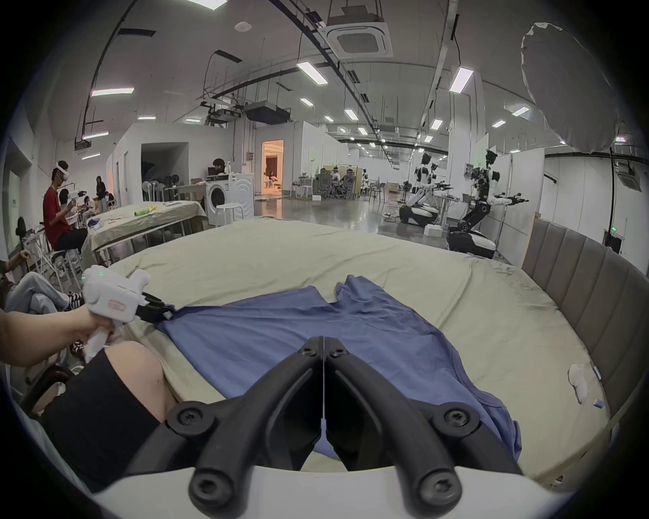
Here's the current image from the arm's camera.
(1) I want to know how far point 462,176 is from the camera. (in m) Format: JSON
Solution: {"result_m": 4.428}
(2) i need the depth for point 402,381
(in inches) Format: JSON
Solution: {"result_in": 10.4}
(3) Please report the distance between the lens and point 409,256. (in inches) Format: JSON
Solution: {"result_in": 32.3}
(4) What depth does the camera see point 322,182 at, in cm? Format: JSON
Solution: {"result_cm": 686.4}
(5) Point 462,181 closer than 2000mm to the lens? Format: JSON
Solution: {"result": false}
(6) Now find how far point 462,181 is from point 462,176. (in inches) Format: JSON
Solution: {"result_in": 5.8}
